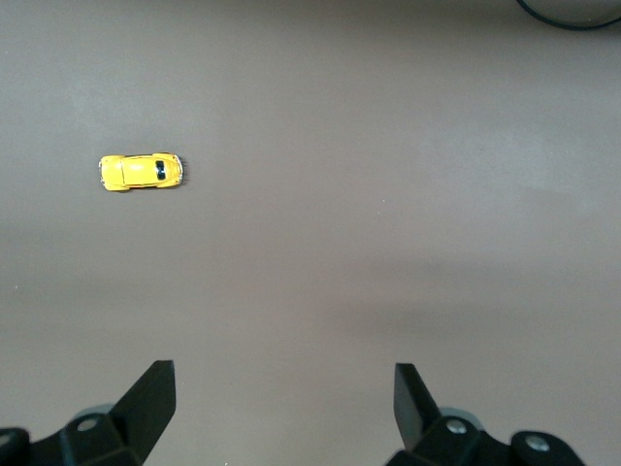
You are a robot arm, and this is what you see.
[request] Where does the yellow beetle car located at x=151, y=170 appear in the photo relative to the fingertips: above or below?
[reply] above
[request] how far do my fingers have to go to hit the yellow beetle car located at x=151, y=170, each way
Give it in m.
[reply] 0.199 m to the left; 0.105 m up; 0.346 m forward
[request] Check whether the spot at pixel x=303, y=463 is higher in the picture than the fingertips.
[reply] no
